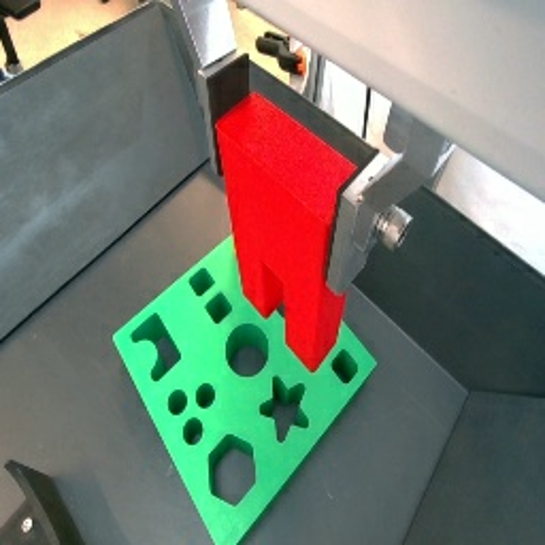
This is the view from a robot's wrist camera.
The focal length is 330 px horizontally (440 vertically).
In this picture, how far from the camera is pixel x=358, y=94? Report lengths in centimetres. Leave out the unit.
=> 57.2
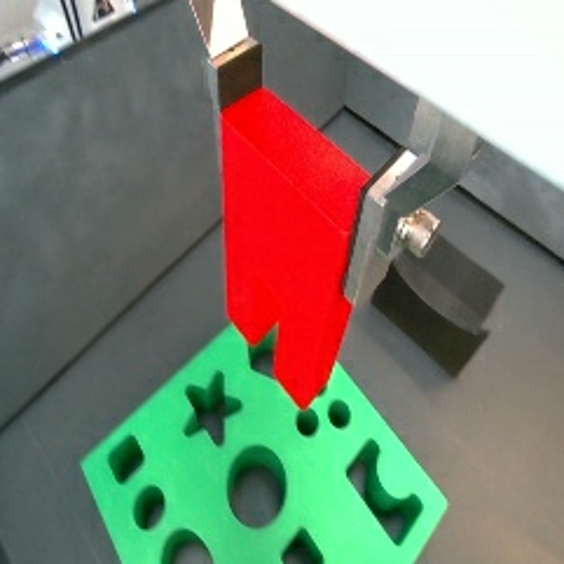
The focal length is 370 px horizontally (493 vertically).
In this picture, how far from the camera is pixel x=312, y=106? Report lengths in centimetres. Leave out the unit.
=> 59.9
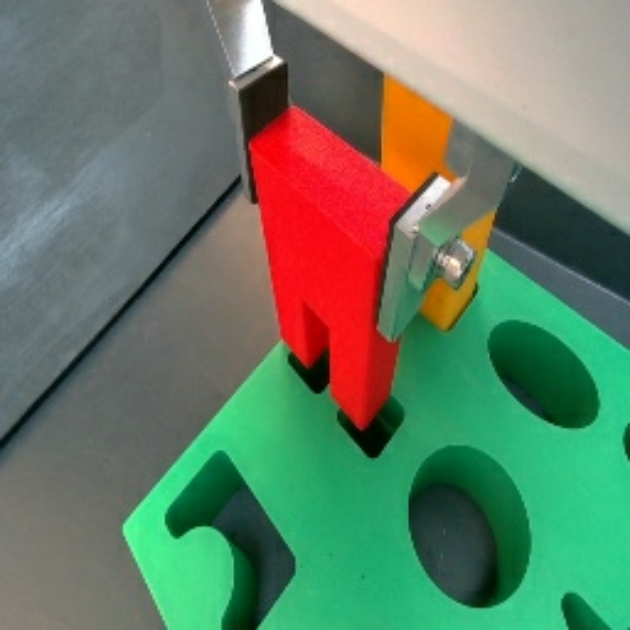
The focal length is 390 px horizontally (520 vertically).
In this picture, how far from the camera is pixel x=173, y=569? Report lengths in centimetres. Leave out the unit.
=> 18.0
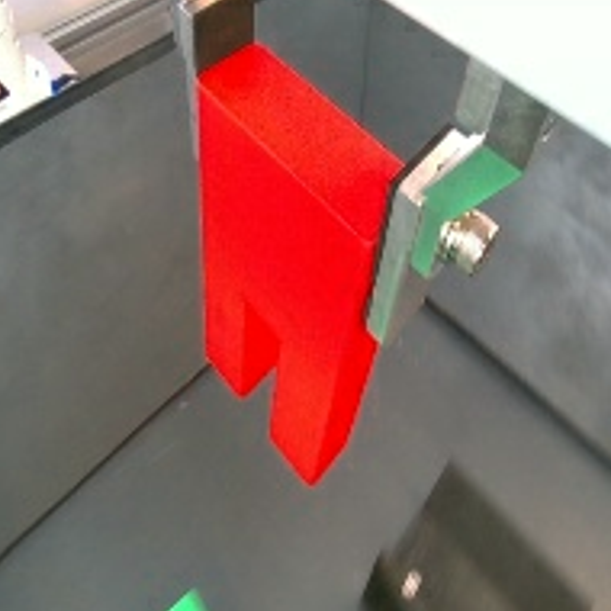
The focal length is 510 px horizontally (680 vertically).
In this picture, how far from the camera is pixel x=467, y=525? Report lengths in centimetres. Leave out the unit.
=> 40.3
